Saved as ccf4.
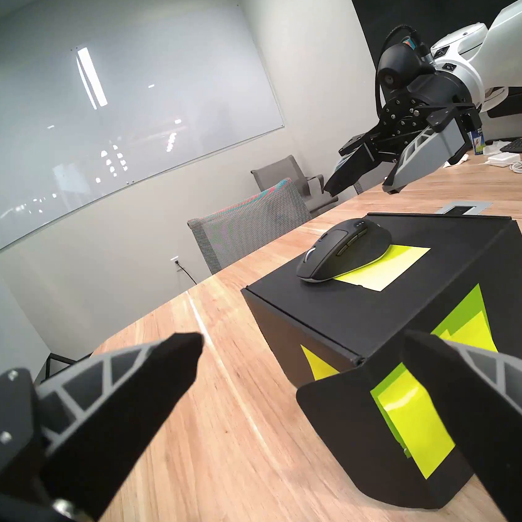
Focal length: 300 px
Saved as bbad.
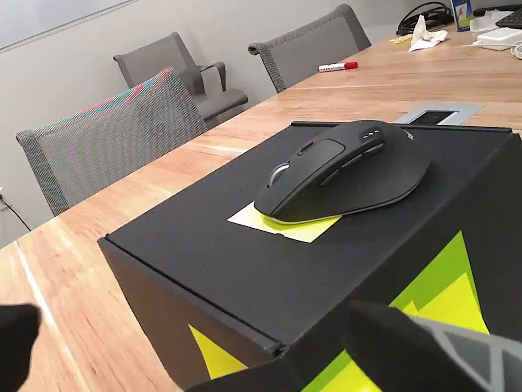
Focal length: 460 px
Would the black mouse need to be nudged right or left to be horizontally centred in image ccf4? Left.
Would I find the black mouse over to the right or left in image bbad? Right.
